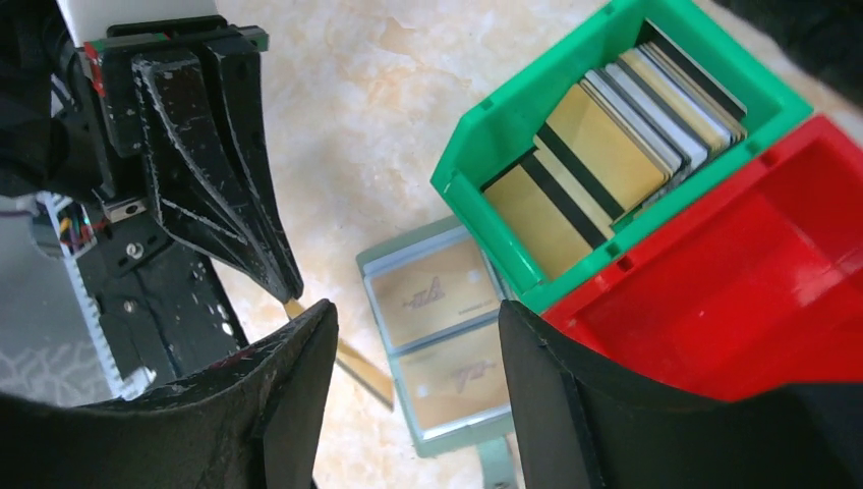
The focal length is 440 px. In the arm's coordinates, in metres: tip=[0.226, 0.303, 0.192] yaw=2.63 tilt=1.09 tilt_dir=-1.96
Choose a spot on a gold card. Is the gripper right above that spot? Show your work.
Gold card: pixel (436, 292)
Spot straight below the gripper: (479, 326)
Error right in the image ≈ -0.032 m
Error up in the image ≈ 0.024 m
Image right, in the arm's axes = (cos(yaw), sin(yaw)) = (cos(2.63), sin(2.63)) = (-0.872, 0.490)
Image up, in the arm's axes = (-sin(yaw), cos(yaw)) = (-0.490, -0.872)
Move = error right × image right + error up × image up = -0.032 × (-0.872, 0.490) + 0.024 × (-0.490, -0.872) = (0.016, -0.037) m
New position = tip + move = (0.226, 0.303) + (0.016, -0.037) = (0.242, 0.266) m
Distance to move = √(0.016² + (-0.037)²) = 0.040 m
Lined up (within 0.02 m)? 0.040 ≥ 0.02, so no
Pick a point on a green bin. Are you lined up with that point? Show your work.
Green bin: pixel (493, 138)
Spot straight below the gripper: (479, 326)
Error right in the image ≈ 0.016 m
Error up in the image ≈ 0.120 m
Image right, in the arm's axes = (cos(yaw), sin(yaw)) = (cos(2.63), sin(2.63)) = (-0.872, 0.490)
Image up, in the arm's axes = (-sin(yaw), cos(yaw)) = (-0.490, -0.872)
Move = error right × image right + error up × image up = 0.016 × (-0.872, 0.490) + 0.120 × (-0.490, -0.872) = (-0.073, -0.097) m
New position = tip + move = (0.226, 0.303) + (-0.073, -0.097) = (0.153, 0.206) m
Distance to move = √((-0.073)² + (-0.097)²) = 0.121 m
Lined up (within 0.02 m)? 0.121 ≥ 0.02, so no
